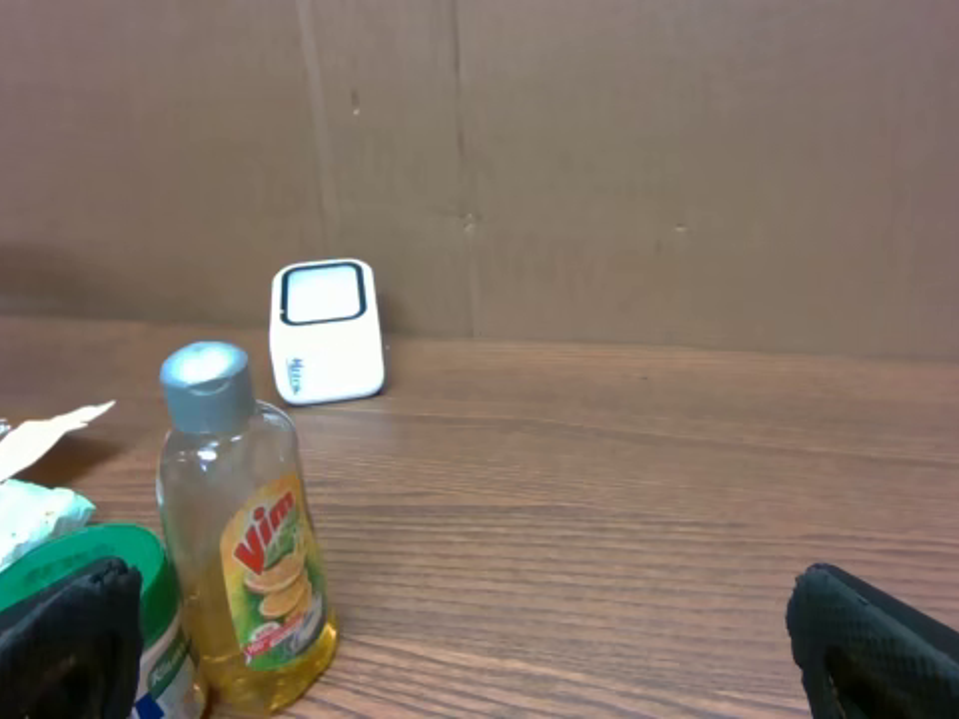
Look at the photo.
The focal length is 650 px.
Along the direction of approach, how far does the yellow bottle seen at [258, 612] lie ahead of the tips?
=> 12.4 cm along the approach axis.
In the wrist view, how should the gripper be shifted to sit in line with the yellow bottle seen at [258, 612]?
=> Correction is 9.2 cm left and 13.4 cm down.
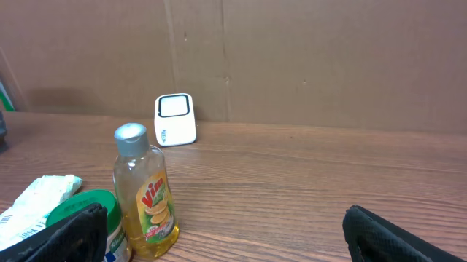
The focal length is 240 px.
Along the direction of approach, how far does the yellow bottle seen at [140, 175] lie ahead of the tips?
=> 13.0 cm along the approach axis.
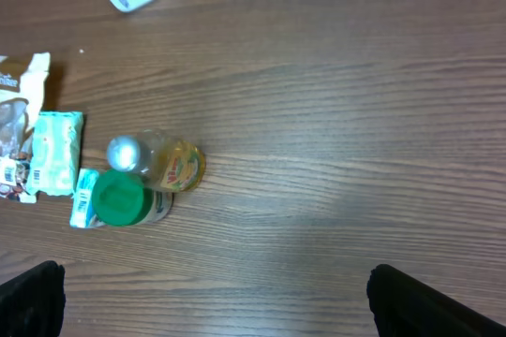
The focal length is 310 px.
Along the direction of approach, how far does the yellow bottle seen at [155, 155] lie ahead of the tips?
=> 18.5 cm along the approach axis.
